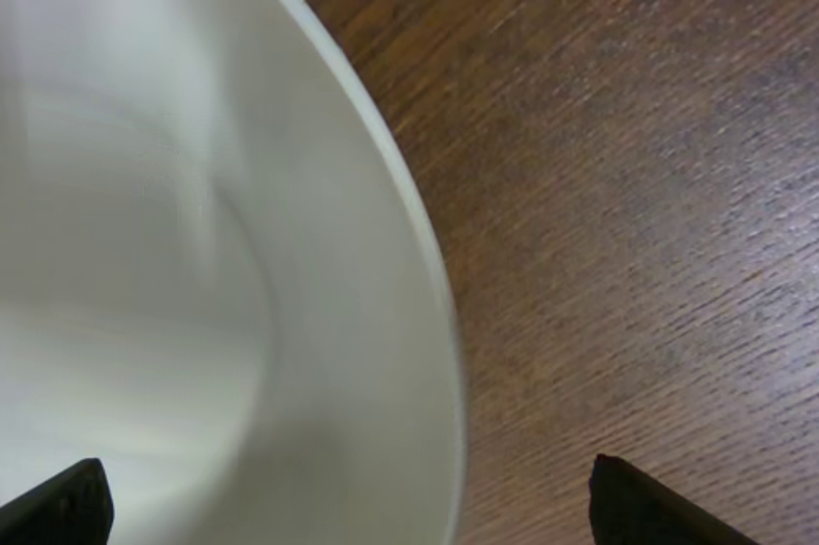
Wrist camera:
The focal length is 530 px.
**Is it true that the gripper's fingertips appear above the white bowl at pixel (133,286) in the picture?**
No

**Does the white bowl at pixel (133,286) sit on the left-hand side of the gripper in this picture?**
Yes

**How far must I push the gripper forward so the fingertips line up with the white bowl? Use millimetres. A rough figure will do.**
52 mm

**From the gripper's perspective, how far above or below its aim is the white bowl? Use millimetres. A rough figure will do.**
16 mm up

